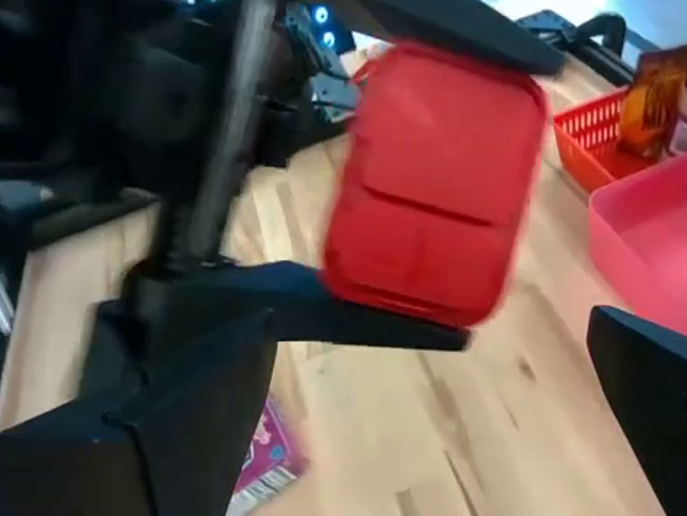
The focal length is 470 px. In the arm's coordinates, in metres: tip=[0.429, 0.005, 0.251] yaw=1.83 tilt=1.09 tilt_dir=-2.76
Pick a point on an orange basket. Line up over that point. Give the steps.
Orange basket: pixel (597, 172)
Going straight down, the gripper lands at: (451, 352)
Error right in the image: about 0.120 m
Error up in the image: about 0.273 m
Image right, in the arm's axes = (cos(yaw), sin(yaw)) = (cos(1.83), sin(1.83)) = (-0.256, 0.967)
Image up, in the arm's axes = (-sin(yaw), cos(yaw)) = (-0.967, -0.256)
Move = error right * image right + error up * image up = 0.120 * (-0.256, 0.967) + 0.273 * (-0.967, -0.256) = (-0.295, 0.046) m
Target = tip + move = (0.429, 0.005) + (-0.295, 0.046) = (0.134, 0.051) m
Length of the move = sqrt((-0.295)^2 + 0.046^2) = 0.299 m
Lined up to begin with (within 0.02 m)? 0.299 >= 0.02, so no
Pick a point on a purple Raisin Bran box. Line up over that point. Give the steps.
Purple Raisin Bran box: pixel (275, 464)
Going straight down, the gripper lands at: (451, 352)
Error right in the image: about -0.149 m
Error up in the image: about 0.043 m (as if seen from straight overhead; perspective puts the point's pixel below the landing spot)
Image right, in the arm's axes = (cos(yaw), sin(yaw)) = (cos(1.83), sin(1.83)) = (-0.256, 0.967)
Image up, in the arm's axes = (-sin(yaw), cos(yaw)) = (-0.967, -0.256)
Move = error right * image right + error up * image up = -0.149 * (-0.256, 0.967) + 0.043 * (-0.967, -0.256) = (-0.003, -0.155) m
Target = tip + move = (0.429, 0.005) + (-0.003, -0.155) = (0.426, -0.150) m
Length of the move = sqrt((-0.003)^2 + (-0.155)^2) = 0.155 m
Lined up to begin with (within 0.02 m)? 0.155 >= 0.02, so no
